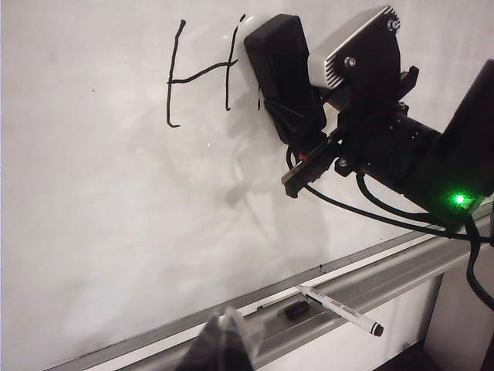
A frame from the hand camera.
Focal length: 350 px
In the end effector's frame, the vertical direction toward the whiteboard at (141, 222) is down.
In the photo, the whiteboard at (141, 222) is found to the left of the gripper.
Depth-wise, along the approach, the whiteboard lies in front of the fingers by 21.9 centimeters.
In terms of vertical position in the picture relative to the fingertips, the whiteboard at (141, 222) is further up.
